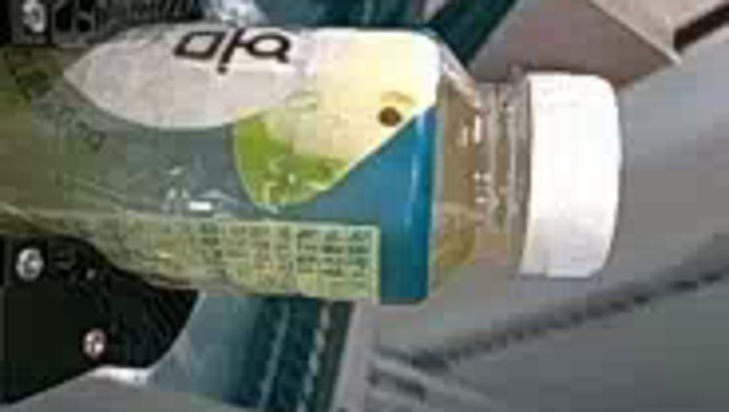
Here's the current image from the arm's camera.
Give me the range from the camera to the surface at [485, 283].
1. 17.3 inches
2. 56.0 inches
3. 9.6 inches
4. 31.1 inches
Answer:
1
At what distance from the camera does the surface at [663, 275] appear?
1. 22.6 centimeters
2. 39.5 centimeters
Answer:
2
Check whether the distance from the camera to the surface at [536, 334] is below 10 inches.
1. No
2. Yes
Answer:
1
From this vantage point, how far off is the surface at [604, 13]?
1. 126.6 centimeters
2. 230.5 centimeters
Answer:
1
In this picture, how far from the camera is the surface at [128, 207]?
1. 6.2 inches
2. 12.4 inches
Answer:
1
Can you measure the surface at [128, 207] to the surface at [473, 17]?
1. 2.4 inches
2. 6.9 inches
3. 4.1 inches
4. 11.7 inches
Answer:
2
